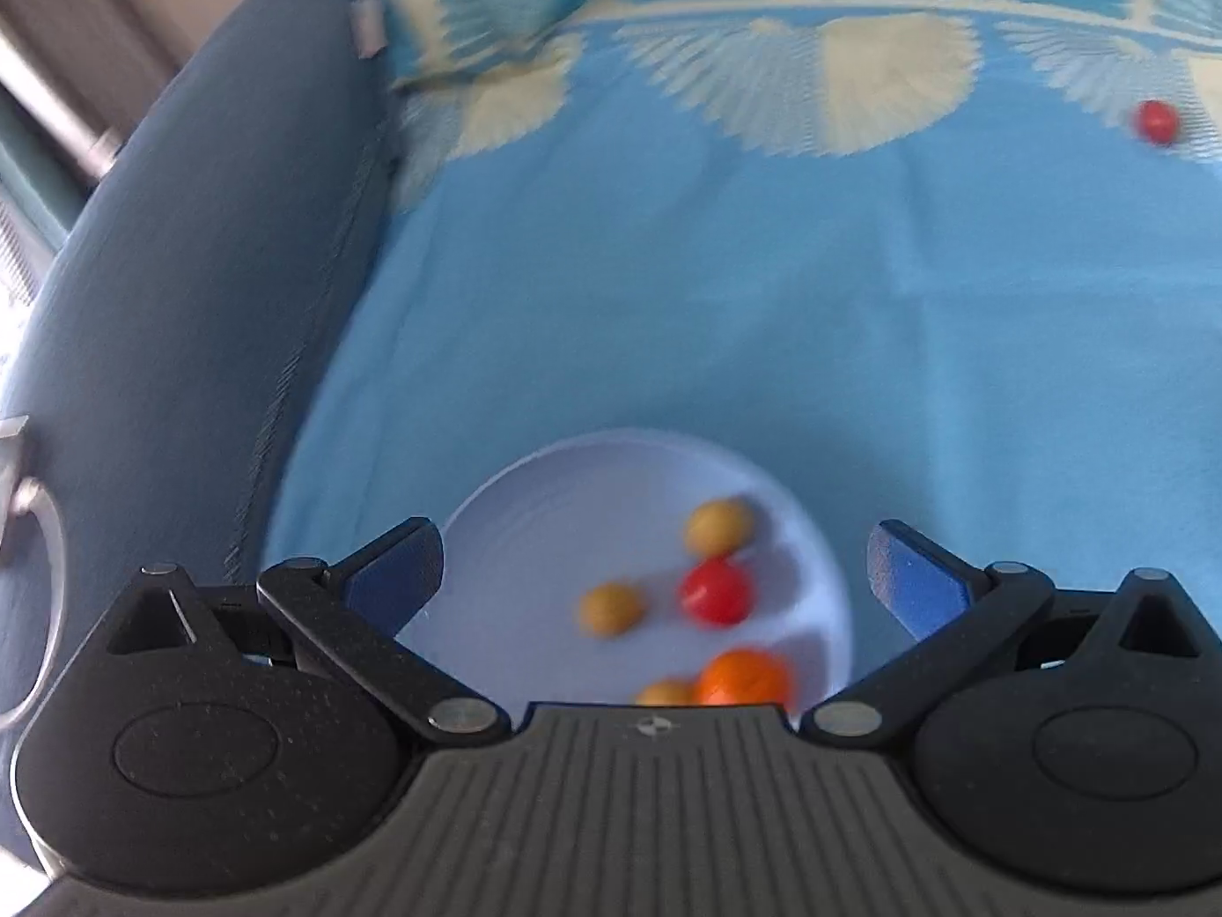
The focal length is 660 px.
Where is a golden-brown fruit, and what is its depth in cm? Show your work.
Position in the image: (719, 527)
Edges: (685, 532), (755, 524)
Apparent size = sqrt((755 - 685)^2 + (532 - 524)^2) = 70 px
True size: about 3.1 cm
Distance from the camera = focal length * true size / apparent size = 660 * 3.1 / 70 = 29.2 cm
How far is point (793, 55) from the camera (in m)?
0.42
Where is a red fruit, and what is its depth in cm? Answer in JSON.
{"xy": [714, 595], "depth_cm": 26.3}
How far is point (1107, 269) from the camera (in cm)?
31.2
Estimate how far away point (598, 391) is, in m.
0.35
